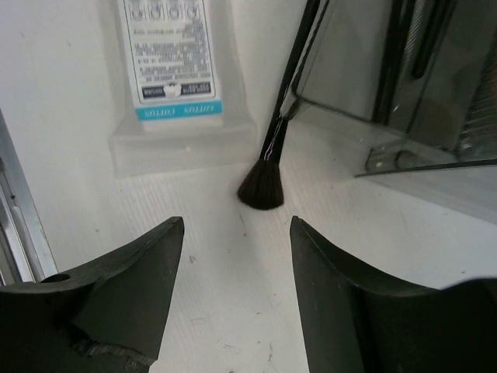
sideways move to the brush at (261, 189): 0.6 inches right
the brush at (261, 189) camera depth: 9.6 inches
